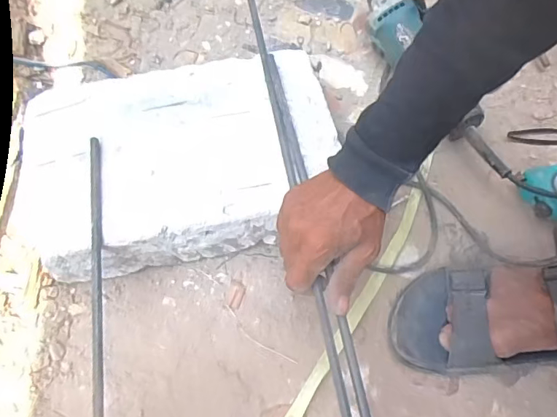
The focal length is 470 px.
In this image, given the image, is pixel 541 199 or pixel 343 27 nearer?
pixel 541 199

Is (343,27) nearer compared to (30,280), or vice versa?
(30,280)

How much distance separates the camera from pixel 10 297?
0.507 metres

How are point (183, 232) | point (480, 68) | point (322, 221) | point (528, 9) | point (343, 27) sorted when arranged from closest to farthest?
point (528, 9) < point (480, 68) < point (322, 221) < point (183, 232) < point (343, 27)

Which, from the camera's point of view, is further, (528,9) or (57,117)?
(57,117)

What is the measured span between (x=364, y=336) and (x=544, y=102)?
15.63 inches

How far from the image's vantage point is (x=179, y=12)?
717 mm

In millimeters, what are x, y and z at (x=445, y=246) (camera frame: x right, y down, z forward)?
(192, 44, 539)

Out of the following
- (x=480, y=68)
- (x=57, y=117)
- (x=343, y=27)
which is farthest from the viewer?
(x=343, y=27)

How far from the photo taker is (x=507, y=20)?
31.6 cm

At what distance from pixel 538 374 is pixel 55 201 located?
0.515 meters

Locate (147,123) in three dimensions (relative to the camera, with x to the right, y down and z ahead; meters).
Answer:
(-0.138, -0.089, 0.494)

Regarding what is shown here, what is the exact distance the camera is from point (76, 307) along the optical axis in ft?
1.685

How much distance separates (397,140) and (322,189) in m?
0.075

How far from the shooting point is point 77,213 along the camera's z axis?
456 millimetres

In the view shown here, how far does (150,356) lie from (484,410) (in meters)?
0.341

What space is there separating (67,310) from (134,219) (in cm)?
15.1

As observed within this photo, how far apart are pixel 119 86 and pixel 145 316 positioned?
0.833 ft

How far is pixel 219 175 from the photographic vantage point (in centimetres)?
47.2

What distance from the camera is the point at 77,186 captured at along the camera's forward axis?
0.469 m

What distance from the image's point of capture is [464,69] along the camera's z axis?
0.342 m

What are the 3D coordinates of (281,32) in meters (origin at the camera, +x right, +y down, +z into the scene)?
(0.004, -0.259, 0.692)

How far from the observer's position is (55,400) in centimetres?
47.1
